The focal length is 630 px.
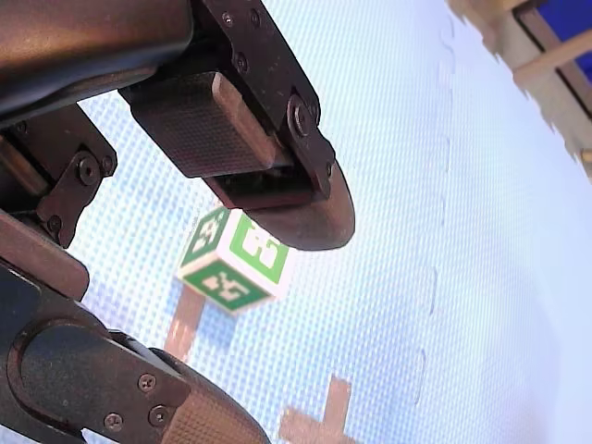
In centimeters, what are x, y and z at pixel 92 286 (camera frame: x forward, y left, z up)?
(23.6, 6.1, -1.3)

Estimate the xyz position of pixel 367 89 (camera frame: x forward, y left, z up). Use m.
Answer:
(0.397, -0.076, 0.106)

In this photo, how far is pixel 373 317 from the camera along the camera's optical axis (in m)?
0.331

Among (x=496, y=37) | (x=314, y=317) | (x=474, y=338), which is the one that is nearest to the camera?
(x=314, y=317)

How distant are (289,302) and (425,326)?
0.104 meters

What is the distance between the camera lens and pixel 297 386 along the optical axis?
0.286 meters

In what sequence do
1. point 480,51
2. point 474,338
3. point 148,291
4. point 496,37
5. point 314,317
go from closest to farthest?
point 148,291
point 314,317
point 474,338
point 480,51
point 496,37

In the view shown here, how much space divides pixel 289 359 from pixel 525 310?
0.241m

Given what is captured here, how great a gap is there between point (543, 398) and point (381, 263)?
195 millimetres

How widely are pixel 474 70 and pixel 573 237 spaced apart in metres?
0.188

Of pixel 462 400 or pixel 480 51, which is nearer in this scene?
pixel 462 400

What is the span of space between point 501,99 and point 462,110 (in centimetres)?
8.9

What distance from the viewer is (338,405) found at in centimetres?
29.7

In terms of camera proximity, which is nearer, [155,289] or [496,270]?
[155,289]

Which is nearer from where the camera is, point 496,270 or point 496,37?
point 496,270

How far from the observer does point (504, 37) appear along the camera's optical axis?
239.5 cm

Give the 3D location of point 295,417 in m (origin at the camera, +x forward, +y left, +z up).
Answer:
(0.279, -0.020, -0.075)

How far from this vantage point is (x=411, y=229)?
0.377 metres

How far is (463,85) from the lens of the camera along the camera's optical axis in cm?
48.4

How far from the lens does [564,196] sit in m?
0.551

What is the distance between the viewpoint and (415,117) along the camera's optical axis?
421 millimetres

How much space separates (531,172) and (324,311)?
1.029ft

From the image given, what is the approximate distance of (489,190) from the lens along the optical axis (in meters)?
0.454
